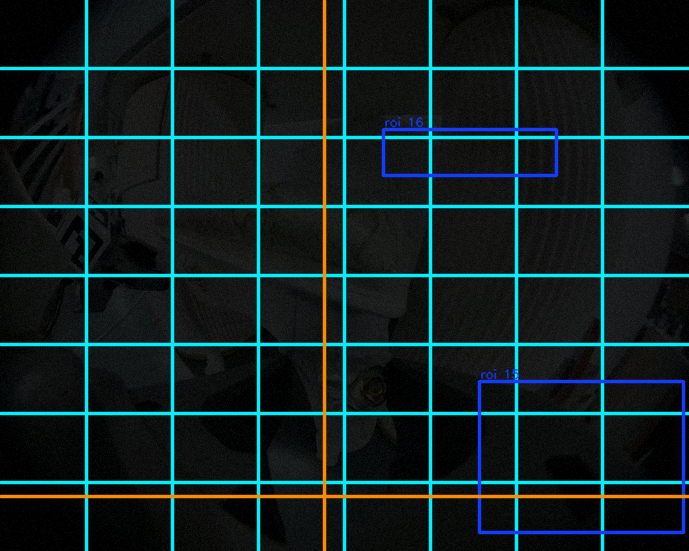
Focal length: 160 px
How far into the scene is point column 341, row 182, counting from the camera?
53.3 cm

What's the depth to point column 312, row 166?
51.3 cm

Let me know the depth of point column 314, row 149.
48.5 cm

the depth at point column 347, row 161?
49.6 cm

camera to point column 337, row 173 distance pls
52.4 cm

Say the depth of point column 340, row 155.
49.1 cm

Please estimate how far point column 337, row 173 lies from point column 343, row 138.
12.4 cm

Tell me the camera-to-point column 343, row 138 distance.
45.3 cm

